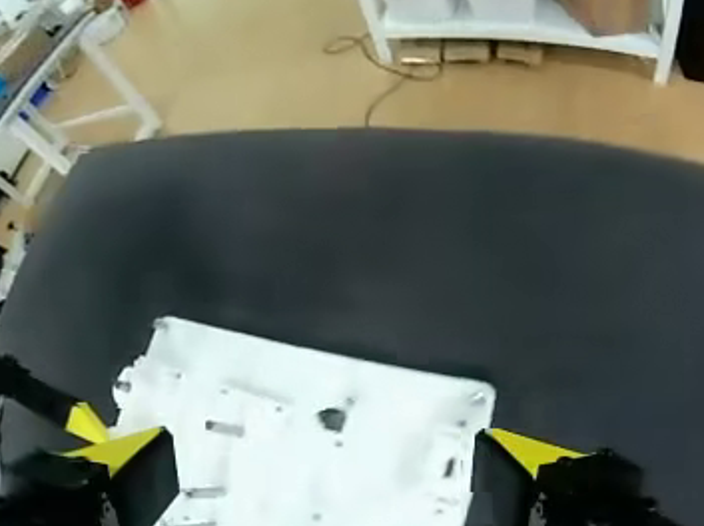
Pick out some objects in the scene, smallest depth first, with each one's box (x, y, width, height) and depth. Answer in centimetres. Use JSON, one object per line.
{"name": "brown cardboard box", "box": [497, 42, 47, 26], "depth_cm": 121.9}
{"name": "brown cardboard box", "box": [443, 40, 50, 24], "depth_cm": 134.8}
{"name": "brown cardboard box", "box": [395, 40, 48, 26], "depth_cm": 142.7}

